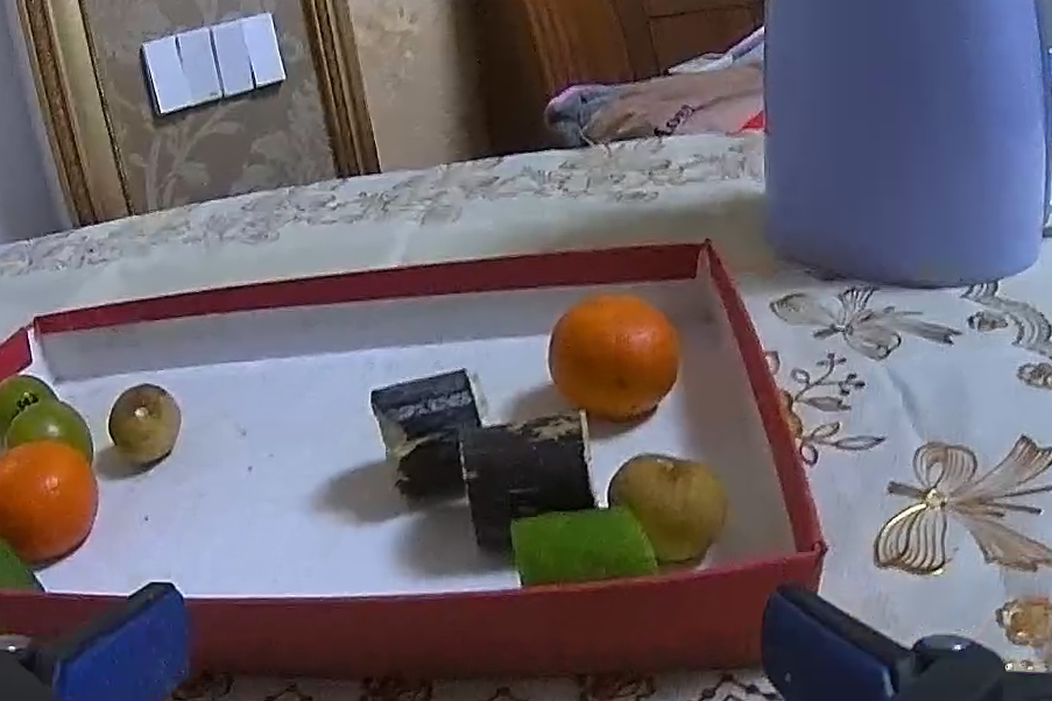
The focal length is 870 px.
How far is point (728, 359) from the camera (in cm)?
29.7
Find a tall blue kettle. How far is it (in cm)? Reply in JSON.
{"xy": [909, 39], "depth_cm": 31.7}
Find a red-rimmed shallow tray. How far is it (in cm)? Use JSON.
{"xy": [454, 632], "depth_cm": 18.5}
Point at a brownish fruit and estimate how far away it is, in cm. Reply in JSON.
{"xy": [670, 507], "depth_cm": 21.0}
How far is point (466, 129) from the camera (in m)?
1.272
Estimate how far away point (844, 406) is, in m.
0.277
